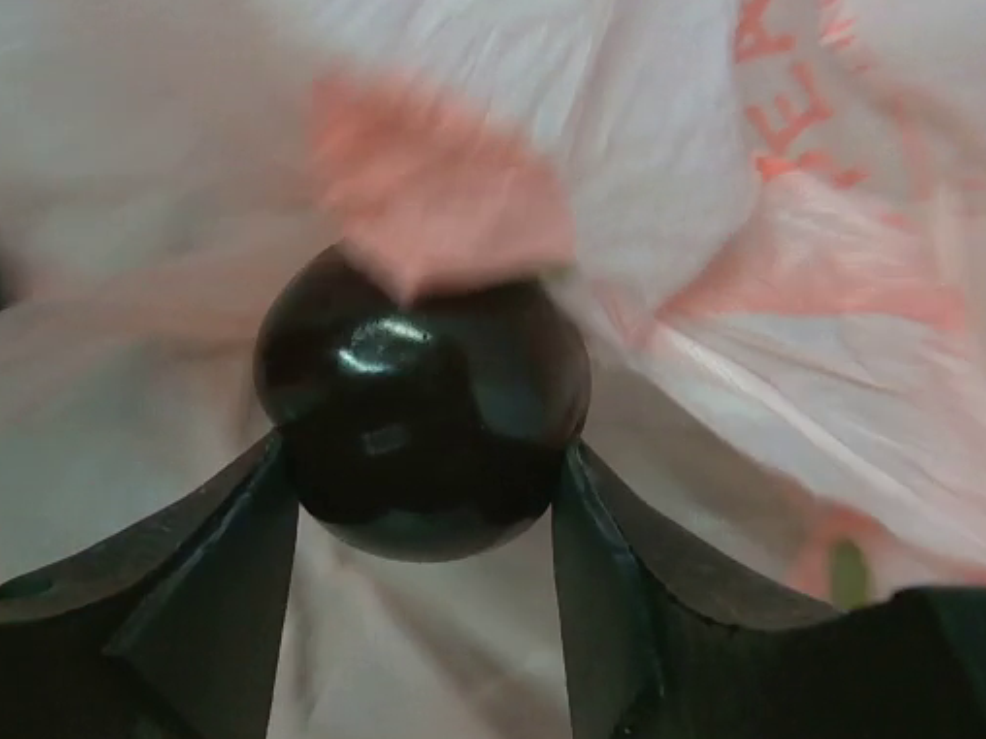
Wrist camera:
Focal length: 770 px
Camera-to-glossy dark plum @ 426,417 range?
0.125 meters
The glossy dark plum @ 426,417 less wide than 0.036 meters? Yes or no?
no
